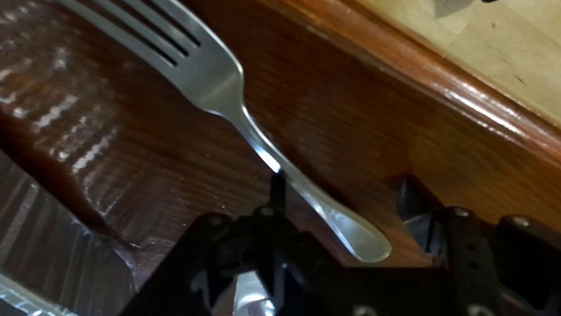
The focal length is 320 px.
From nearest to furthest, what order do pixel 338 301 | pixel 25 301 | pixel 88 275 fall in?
pixel 338 301
pixel 25 301
pixel 88 275

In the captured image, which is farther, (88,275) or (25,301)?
(88,275)

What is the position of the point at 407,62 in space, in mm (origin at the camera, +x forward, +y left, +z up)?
(133, -52, 40)

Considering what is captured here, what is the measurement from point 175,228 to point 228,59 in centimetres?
11.2

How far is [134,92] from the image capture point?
13.6 centimetres

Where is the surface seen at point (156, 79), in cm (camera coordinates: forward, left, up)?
(13.1, 5.1, 3.2)

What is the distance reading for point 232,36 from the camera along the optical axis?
0.12m

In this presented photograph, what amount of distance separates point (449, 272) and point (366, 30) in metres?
0.09

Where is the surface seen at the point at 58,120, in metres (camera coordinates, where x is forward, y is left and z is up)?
(0.146, 0.102, 0.017)

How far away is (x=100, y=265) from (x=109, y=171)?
0.05 meters

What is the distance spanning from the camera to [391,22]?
13.3 centimetres

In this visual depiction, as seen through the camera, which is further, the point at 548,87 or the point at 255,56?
the point at 548,87

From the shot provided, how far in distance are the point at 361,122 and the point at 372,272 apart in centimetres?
7.2

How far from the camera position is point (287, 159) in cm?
15.7

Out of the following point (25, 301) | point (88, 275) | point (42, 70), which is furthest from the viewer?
point (88, 275)

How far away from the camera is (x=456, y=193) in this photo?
0.566 feet

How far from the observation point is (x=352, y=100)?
13.8 cm

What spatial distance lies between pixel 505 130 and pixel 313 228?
0.11 meters

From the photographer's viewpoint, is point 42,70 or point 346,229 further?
point 346,229

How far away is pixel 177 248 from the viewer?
101 millimetres

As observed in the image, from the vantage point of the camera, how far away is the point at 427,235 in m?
0.13

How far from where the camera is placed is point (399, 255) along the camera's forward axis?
0.21 meters

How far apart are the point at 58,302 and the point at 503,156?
20.2 cm
